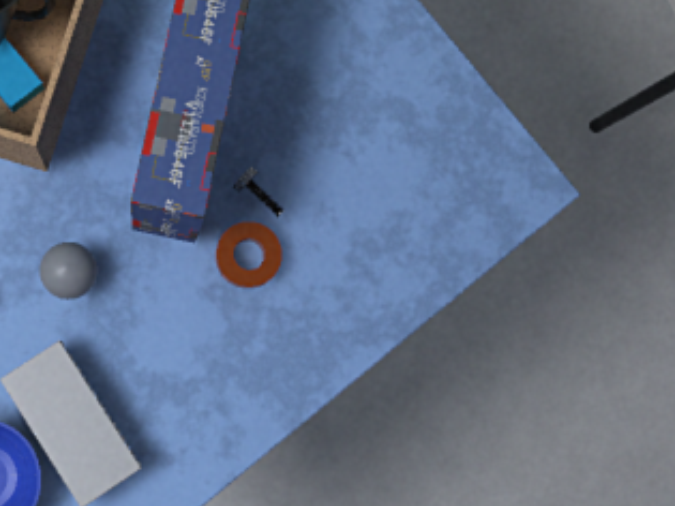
Estimate the distance between the camera and the ball at (67, 271). Answer in a sentence. The depth of the ball at (67, 271) is 97.8 cm.
Does point (58, 134) fall at a range of less than 200 cm from the camera? yes
Tell me the distance between the camera and point (200, 170). Answer in a sentence. The camera depth at point (200, 170) is 90.0 cm.
Where along the depth axis is point (133, 67), counting from the camera? Answer in a sentence. Measured from the camera, point (133, 67) is 107.2 cm away.
